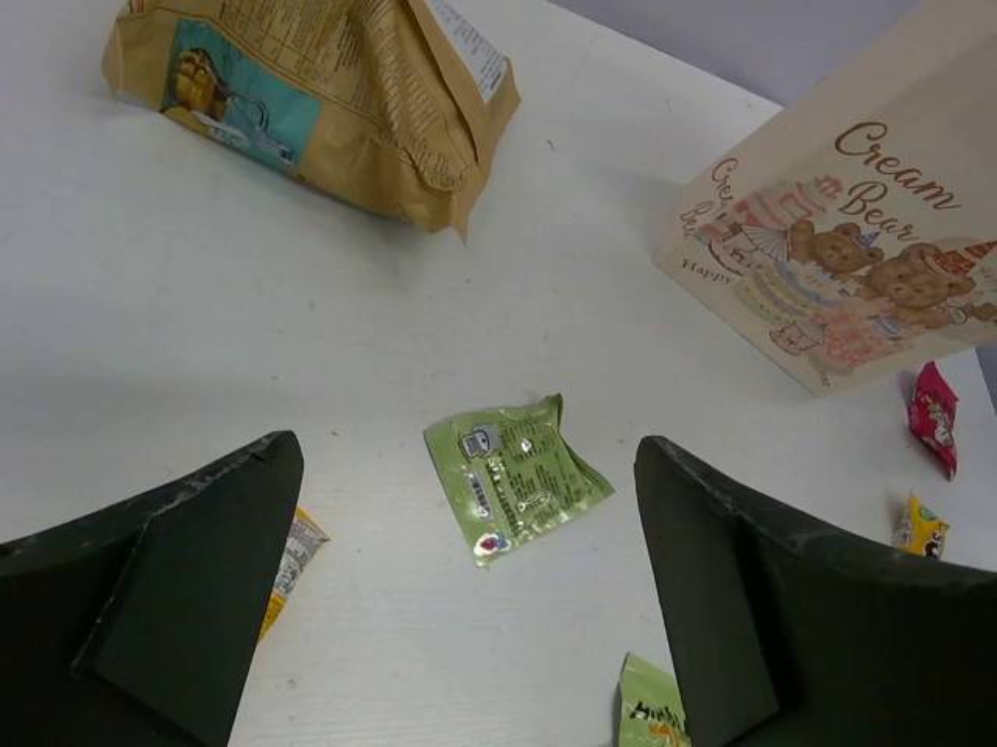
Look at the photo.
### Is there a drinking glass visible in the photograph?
No, there is not.

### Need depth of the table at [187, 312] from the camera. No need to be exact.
I'd estimate 34 cm.

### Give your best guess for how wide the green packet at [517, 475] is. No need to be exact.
The green packet at [517, 475]: about 8 cm.

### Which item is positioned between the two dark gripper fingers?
A green packet.

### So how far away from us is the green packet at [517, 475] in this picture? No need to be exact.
39 cm or so.

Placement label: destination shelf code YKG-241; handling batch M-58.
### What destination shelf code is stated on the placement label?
The stated destination shelf code is YKG-241.

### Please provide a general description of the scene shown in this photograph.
Several small wrapped packets in green, yellow and red are scattered across a white surface. A crumpled brown package lies at the upper left, and a pale container decorated with teddy bears and the words "Cream Bear" stands at the upper right. Two dark gripper fingers extend into view from the lower left and lower right.

